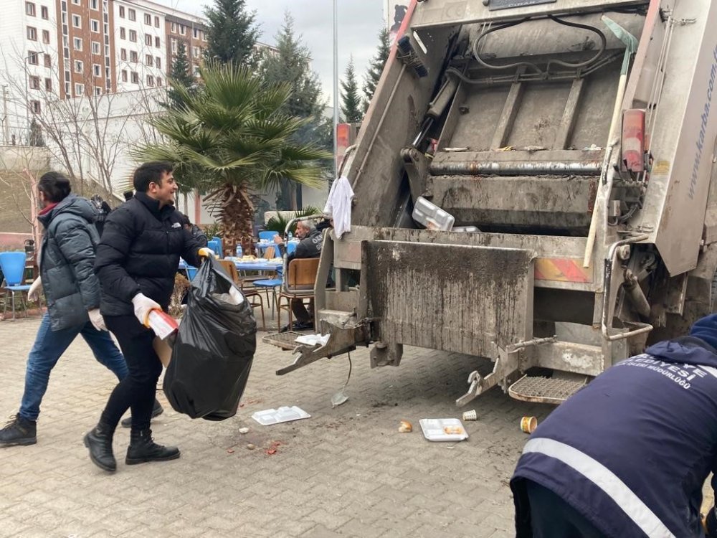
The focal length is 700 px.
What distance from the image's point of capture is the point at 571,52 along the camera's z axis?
5289 mm

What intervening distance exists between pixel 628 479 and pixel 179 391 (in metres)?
2.37

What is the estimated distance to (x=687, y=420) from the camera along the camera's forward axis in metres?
1.70

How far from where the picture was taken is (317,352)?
4676mm

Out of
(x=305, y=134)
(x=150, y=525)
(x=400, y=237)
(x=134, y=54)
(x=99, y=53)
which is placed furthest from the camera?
(x=99, y=53)

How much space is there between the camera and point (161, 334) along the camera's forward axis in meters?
3.45

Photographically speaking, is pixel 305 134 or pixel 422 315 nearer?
pixel 422 315

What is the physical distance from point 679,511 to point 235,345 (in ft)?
7.57

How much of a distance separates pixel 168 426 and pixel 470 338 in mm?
2012

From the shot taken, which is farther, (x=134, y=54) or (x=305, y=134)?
(x=305, y=134)

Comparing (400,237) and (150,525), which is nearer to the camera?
(150,525)

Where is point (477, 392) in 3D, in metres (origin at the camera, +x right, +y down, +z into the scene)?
(0.68, 0.70, 3.97)

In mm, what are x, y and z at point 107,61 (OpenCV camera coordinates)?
(-21091, -17421, 58406)

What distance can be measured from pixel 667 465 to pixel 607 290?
2285 millimetres

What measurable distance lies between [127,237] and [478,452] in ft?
7.49

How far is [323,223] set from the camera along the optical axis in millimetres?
5508

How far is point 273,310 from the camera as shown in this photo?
885 cm

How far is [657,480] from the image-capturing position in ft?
5.43

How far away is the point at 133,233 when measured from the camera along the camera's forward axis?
3.66 metres

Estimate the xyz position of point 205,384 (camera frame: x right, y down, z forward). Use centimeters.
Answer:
(-76, 57, 346)

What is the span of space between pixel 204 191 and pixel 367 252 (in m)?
6.12

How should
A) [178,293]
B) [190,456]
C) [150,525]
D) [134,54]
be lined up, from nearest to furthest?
[150,525]
[190,456]
[178,293]
[134,54]

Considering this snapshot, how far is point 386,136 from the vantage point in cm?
534
